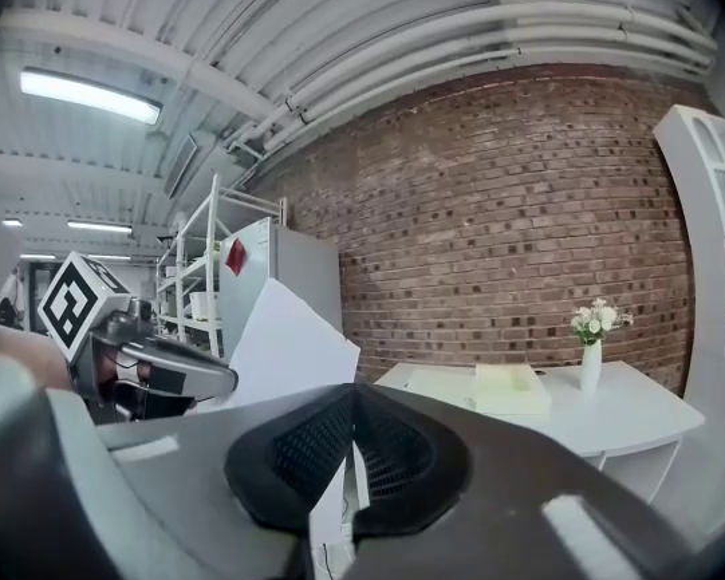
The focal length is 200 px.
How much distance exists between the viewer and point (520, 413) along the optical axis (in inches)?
18.90

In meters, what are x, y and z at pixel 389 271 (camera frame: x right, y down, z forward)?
(0.157, -0.110, 1.172)

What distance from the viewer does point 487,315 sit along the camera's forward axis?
2.980 ft

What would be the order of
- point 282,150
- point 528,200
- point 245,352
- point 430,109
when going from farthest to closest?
point 282,150, point 430,109, point 528,200, point 245,352

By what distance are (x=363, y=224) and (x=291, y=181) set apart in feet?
3.017

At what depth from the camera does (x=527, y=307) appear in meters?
0.811

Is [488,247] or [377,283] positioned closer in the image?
[488,247]

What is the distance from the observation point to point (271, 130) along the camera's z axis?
1320 mm

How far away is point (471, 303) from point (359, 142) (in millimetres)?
1300

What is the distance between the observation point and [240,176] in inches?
70.83

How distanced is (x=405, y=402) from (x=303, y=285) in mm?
961

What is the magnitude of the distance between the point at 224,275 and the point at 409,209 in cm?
109.9

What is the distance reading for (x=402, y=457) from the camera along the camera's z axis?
0.224 ft

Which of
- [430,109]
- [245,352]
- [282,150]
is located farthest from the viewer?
[282,150]

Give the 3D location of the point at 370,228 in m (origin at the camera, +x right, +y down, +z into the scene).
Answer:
(0.051, -0.385, 1.233)

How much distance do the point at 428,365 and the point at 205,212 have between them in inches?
71.42

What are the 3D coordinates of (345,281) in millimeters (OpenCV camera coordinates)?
(-115, -53, 1328)

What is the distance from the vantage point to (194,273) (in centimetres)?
134.3

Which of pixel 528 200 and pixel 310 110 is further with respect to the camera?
pixel 310 110

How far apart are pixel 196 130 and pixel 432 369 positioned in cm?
272.1

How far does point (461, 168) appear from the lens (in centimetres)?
94.9

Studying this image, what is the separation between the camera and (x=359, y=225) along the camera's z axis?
126.9 cm

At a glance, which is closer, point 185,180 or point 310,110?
point 310,110
